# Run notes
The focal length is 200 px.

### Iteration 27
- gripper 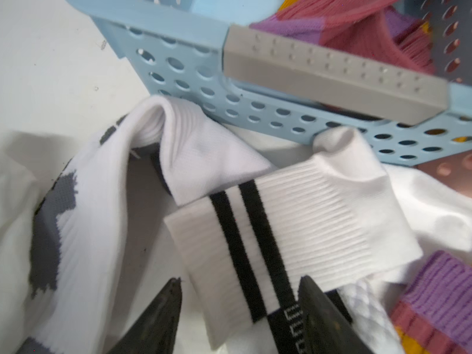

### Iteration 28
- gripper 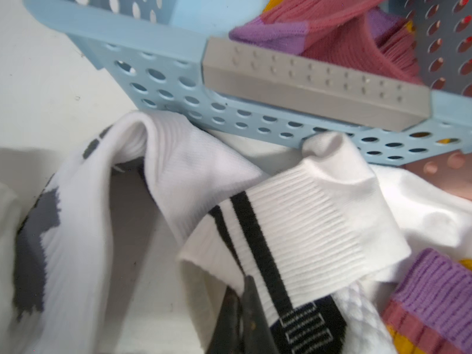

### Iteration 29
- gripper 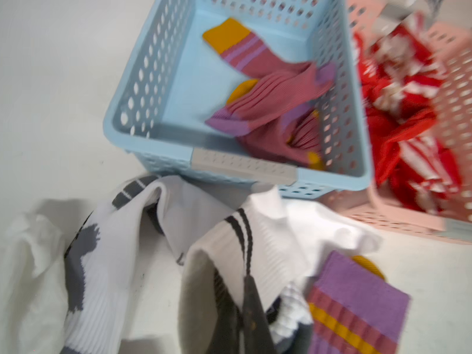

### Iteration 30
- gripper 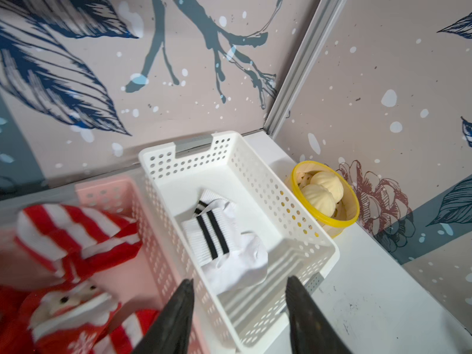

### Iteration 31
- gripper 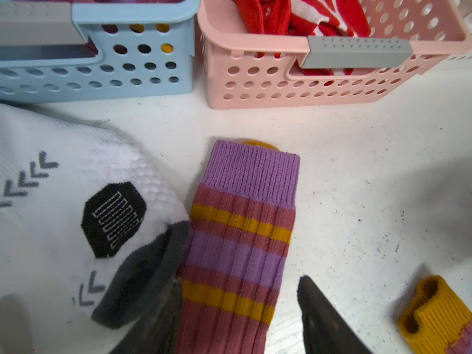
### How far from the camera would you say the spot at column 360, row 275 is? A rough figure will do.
7 inches

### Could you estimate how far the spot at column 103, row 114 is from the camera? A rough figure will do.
7 inches

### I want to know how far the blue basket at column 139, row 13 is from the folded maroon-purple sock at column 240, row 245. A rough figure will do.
6 inches

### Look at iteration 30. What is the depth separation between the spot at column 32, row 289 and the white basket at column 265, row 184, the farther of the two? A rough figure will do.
7 inches

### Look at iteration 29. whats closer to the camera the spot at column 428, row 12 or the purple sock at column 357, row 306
the purple sock at column 357, row 306

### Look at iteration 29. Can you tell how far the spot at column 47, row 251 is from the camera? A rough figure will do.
6 inches

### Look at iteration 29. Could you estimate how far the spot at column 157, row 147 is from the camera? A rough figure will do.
6 inches

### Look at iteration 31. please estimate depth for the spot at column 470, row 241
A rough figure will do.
8 inches

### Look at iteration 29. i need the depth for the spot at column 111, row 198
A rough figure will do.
7 inches

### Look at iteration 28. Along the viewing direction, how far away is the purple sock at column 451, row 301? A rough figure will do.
5 inches

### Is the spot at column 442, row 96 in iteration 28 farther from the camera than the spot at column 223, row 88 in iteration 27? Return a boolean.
false

